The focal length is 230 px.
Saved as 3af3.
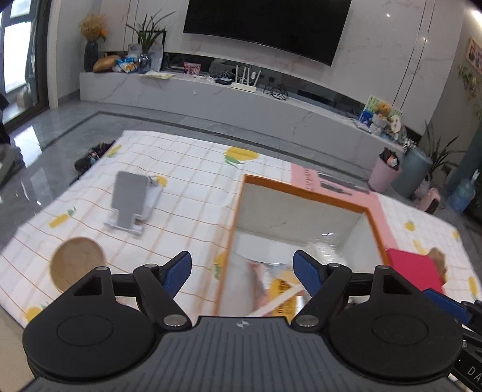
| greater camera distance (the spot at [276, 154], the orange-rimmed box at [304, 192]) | spot at [276, 154] |
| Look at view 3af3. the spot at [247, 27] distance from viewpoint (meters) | 1.31 |
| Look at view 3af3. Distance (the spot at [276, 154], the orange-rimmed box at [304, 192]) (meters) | 1.24 |
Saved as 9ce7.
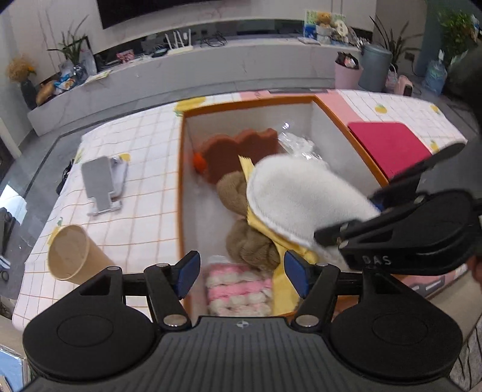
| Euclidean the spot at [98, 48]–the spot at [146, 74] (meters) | 0.62 |
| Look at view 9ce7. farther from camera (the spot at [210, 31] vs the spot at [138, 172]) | spot at [210, 31] |
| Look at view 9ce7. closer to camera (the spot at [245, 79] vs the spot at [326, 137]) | spot at [326, 137] |
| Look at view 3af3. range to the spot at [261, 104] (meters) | 1.55 |
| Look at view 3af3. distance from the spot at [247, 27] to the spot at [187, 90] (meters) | 0.68 |
